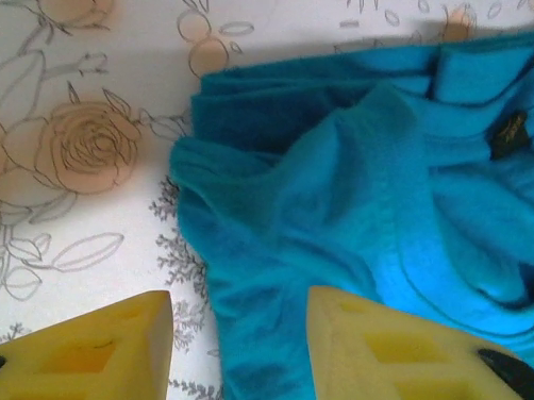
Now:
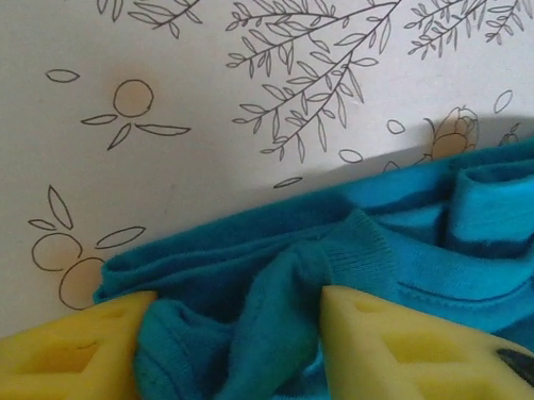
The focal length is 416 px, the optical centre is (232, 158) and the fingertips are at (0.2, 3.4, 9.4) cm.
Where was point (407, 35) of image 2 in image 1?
out of view
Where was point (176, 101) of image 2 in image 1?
out of view
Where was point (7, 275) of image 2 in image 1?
[159, 33]
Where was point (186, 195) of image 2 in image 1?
[284, 10]
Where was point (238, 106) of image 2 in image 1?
out of view
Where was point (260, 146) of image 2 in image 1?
out of view
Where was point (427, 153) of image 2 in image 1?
[440, 33]
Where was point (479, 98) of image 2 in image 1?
[479, 2]
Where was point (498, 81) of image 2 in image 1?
out of view
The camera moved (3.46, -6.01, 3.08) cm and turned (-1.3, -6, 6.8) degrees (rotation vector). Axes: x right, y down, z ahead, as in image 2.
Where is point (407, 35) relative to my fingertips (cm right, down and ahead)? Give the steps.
In image 1: out of view, so can't triangulate
Estimated depth: about 10.8 cm
Right of the camera = (x - centre x) * depth / focal length = (407 - 232) * 10.8 / 416 = 4.5 cm
Down from the camera = (y - centre y) * depth / focal length = (35 - 158) * 10.8 / 416 = -3.2 cm
Offset = (right, down, depth) - fingertips = (4.5, -3.2, 10.8) - (0.2, 3.4, 9.4) = (4.3, -6.6, 1.4) cm
Would closing now pinch that exact spot? no
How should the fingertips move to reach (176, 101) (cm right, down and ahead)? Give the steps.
In image 1: out of view, so can't triangulate
Estimated depth: about 9.1 cm
Right of the camera = (x - centre x) * depth / focal length = (176 - 232) * 9.1 / 416 = -1.2 cm
Down from the camera = (y - centre y) * depth / focal length = (101 - 158) * 9.1 / 416 = -1.2 cm
Offset = (right, down, depth) - fingertips = (-1.2, -1.2, 9.1) - (0.2, 3.4, 9.4) = (-1.4, -4.6, -0.3) cm
Would closing now pinch that exact spot? no
